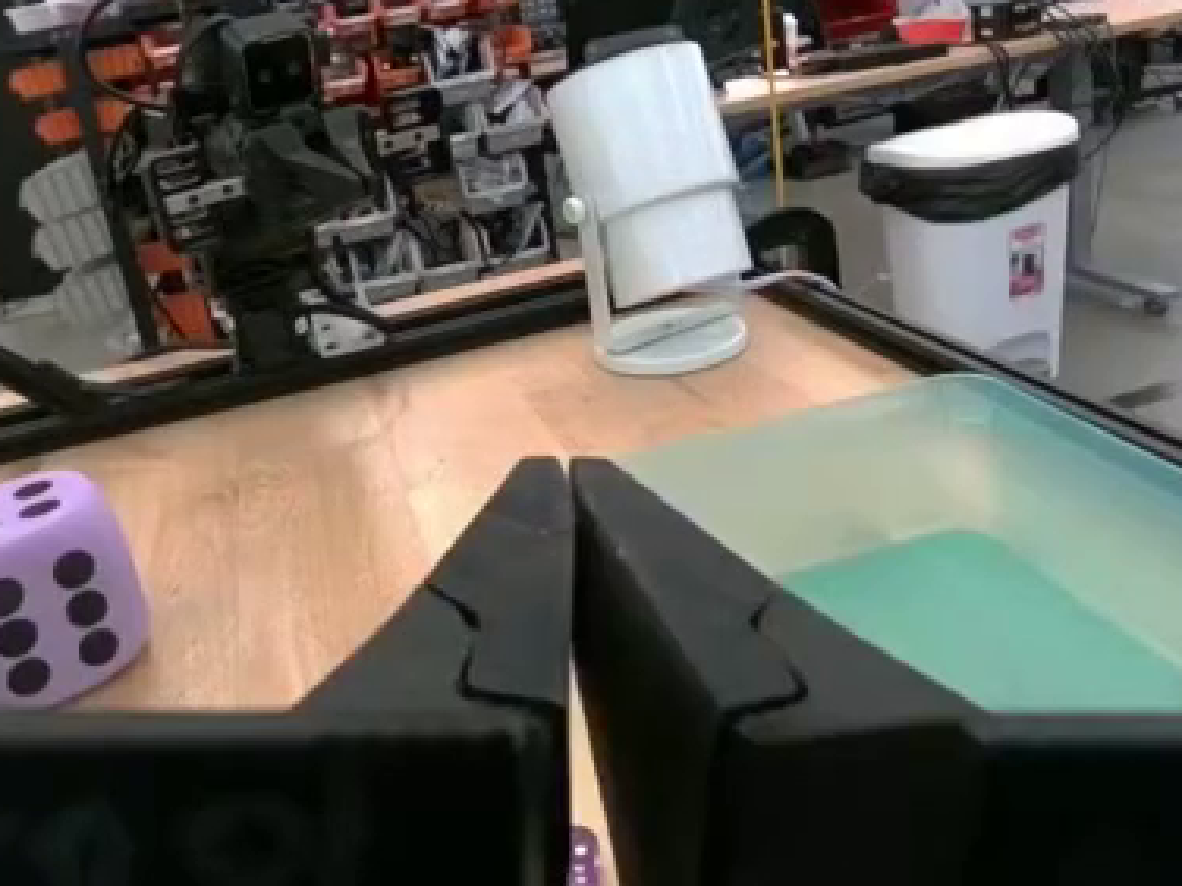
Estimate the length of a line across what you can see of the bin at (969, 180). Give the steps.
Physical size: about 38.6 cm
Opposite edges: (885, 228), (1066, 245)
Size in pixels = sqrt((1066 - 885)^2 + (245 - 228)^2) = 182 px
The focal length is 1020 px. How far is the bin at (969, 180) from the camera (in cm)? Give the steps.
Distance from the camera = focal length * physical size / size in pixels = 1020 * 38.6 / 182 = 216.3 cm
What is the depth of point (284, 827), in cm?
3.6
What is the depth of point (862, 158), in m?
2.23
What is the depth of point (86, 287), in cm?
269.9
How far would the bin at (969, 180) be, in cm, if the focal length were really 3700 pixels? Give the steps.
Distance from the camera = focal length * physical size / size in pixels = 3700 * 38.6 / 182 = 784.7 cm
